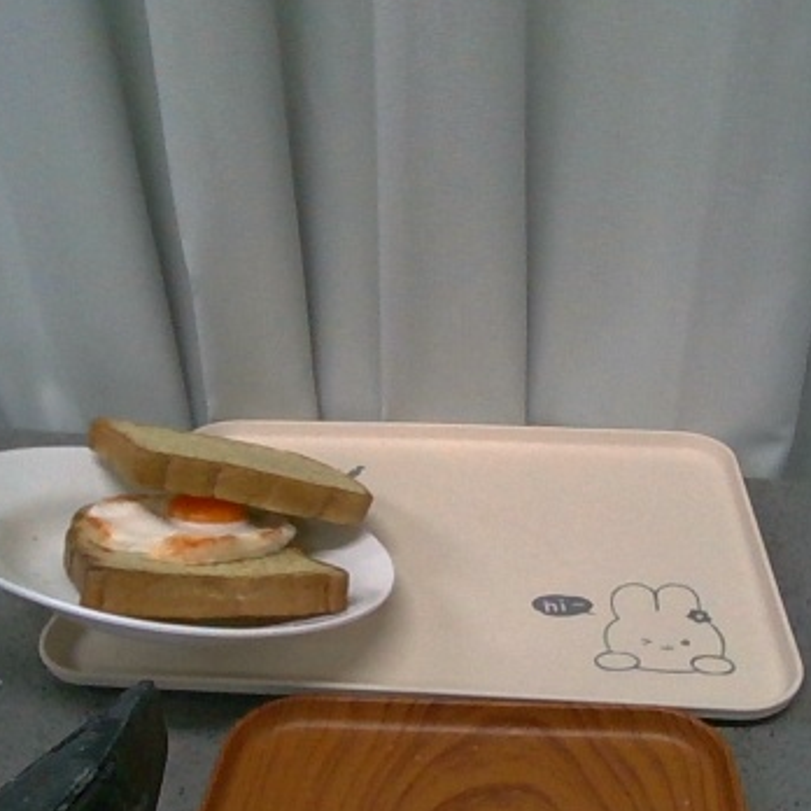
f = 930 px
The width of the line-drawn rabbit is 5.8 centimetres.
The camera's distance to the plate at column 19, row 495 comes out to 46.5 centimetres.
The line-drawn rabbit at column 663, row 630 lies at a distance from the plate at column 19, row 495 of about 33.6 centimetres.
